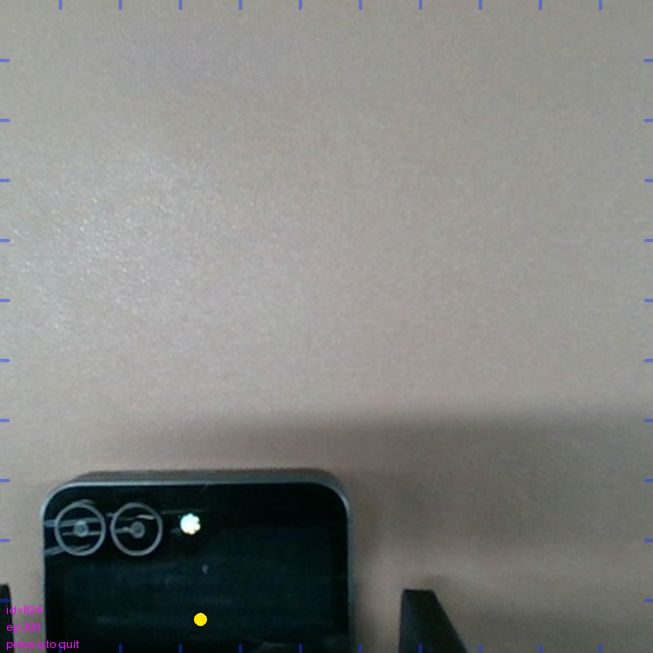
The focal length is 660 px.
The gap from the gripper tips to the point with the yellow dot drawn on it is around 1.0 cm.
